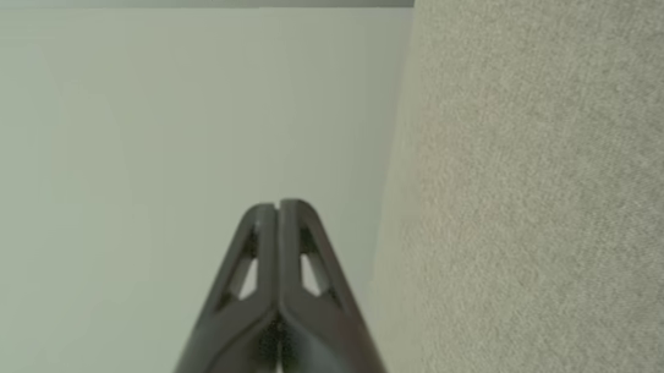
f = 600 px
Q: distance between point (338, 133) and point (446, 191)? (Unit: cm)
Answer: 46.7 centimeters
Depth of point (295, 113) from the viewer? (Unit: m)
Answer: 0.761 meters
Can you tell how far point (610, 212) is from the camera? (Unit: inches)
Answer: 8.0 inches
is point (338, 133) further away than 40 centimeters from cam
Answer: yes
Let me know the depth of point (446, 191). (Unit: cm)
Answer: 32.9 centimeters
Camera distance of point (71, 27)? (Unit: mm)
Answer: 648 millimeters
